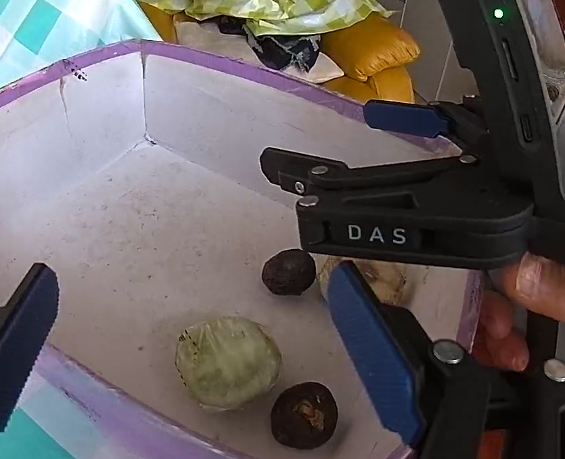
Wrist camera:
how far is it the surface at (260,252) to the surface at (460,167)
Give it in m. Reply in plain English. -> 0.213 meters or so.
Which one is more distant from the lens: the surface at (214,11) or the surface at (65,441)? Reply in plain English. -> Looks like the surface at (214,11).
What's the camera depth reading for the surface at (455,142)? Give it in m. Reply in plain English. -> That's 0.217 meters.
